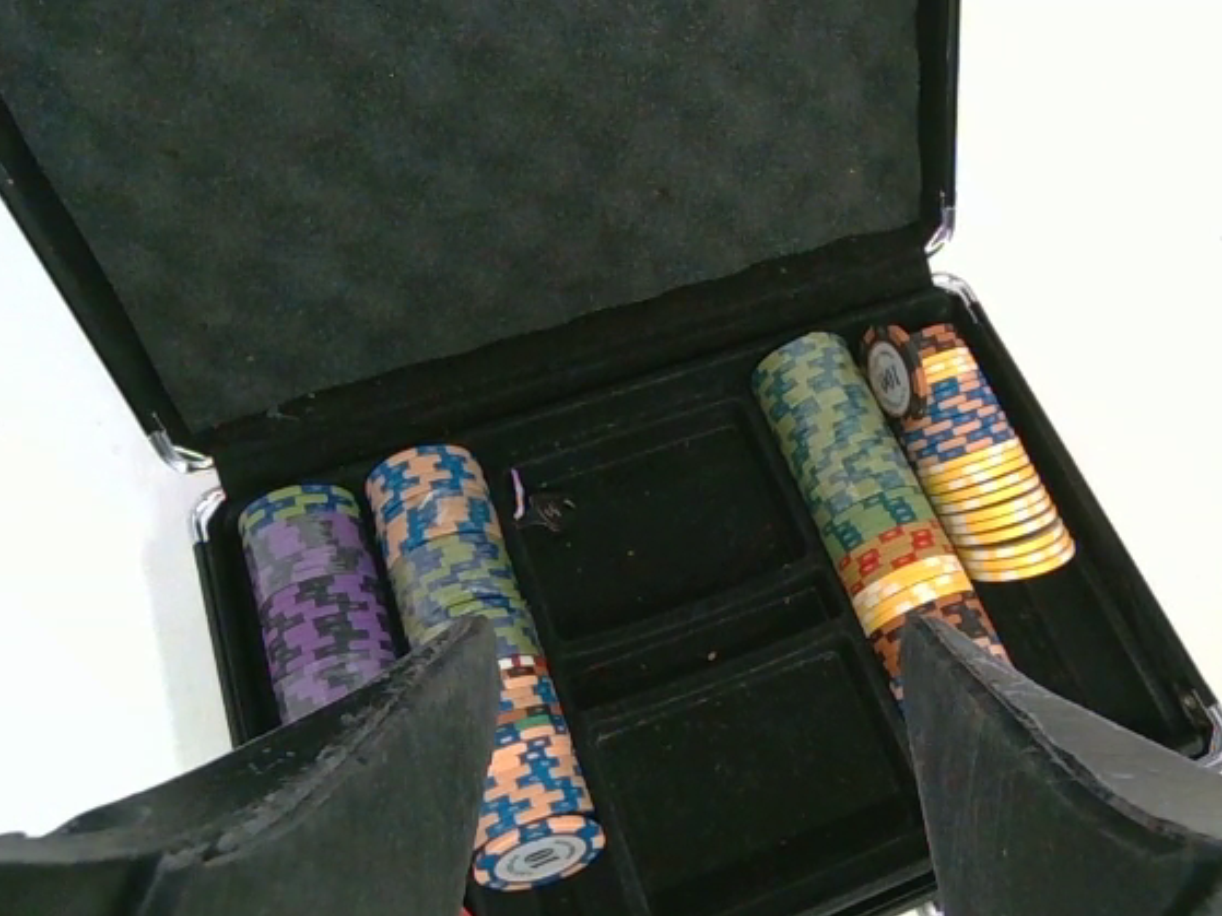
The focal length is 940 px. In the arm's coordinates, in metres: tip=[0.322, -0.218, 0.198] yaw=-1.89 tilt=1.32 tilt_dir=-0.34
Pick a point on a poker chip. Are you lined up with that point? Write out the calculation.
Poker chip: at (538, 838)
Spot straight below the gripper: (667, 808)
Offset right in the image ≈ -0.038 m
Offset up in the image ≈ -0.014 m
Image right, in the arm's axes = (cos(yaw), sin(yaw)) = (cos(-1.89), sin(-1.89)) = (-0.314, -0.949)
Image up, in the arm's axes = (-sin(yaw), cos(yaw)) = (0.949, -0.314)
Move = offset right * image right + offset up * image up = -0.038 * (-0.314, -0.949) + (-0.014) * (0.949, -0.314) = (-0.001, 0.040) m
New position = tip + move = (0.322, -0.218) + (-0.001, 0.040) = (0.321, -0.178) m
Distance to move = sqrt((-0.001)^2 + 0.040^2) = 0.040 m
Lined up (within 0.02 m)? 0.040 >= 0.02, so no
